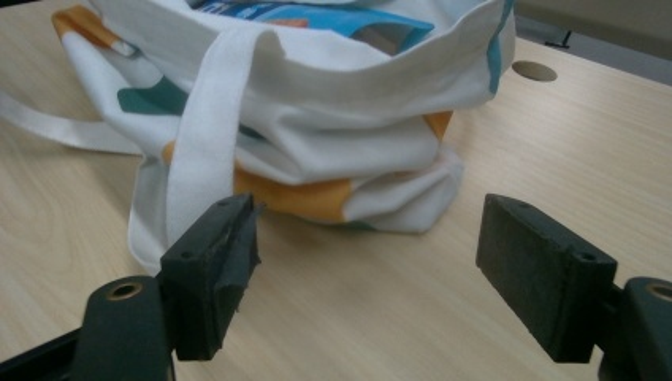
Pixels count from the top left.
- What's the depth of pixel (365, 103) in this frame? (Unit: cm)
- About 15.8 centimetres.
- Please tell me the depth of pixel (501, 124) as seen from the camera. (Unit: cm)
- About 31.2 centimetres.
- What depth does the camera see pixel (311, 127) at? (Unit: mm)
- About 156 millimetres.
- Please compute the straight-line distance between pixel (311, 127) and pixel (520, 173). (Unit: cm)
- About 19.0 centimetres.
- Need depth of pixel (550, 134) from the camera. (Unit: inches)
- About 12.1 inches.
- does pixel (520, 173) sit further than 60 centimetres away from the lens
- Nope.
